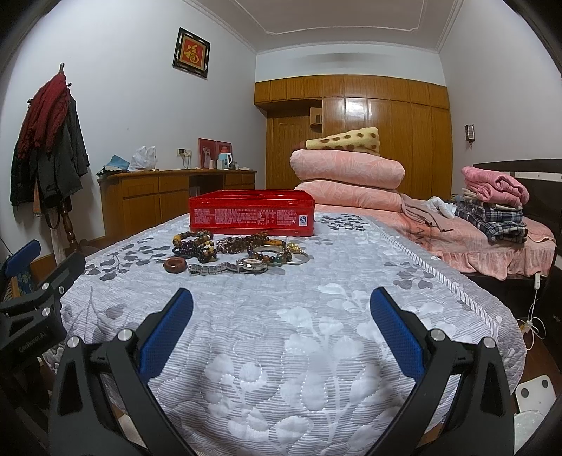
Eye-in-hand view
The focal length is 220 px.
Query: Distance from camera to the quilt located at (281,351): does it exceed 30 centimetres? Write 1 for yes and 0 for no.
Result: 0
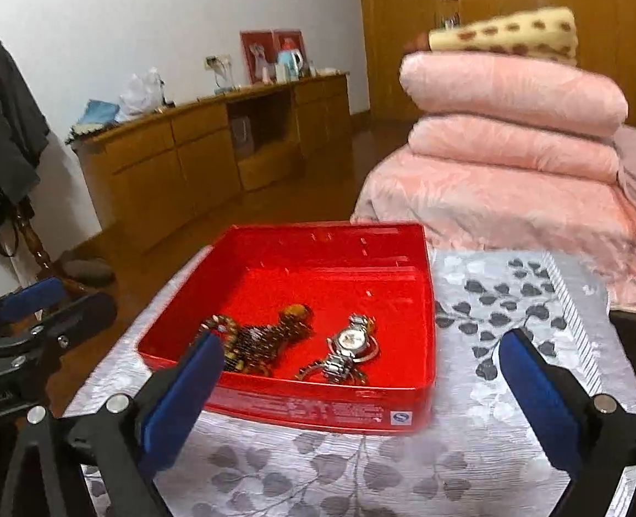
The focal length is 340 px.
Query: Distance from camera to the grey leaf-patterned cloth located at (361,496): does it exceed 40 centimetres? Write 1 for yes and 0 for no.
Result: 0
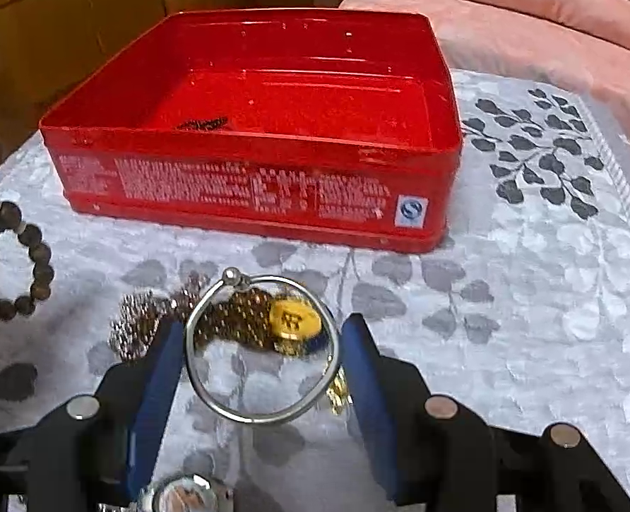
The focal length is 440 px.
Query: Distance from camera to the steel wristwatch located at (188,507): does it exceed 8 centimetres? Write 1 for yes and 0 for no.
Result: 1
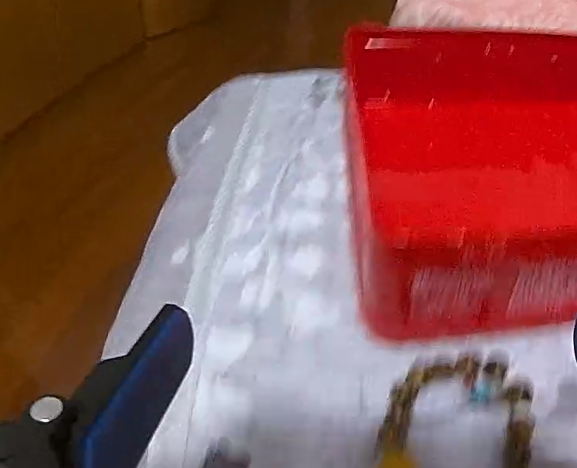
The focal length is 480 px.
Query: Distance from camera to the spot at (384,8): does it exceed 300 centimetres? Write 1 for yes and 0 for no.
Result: 0
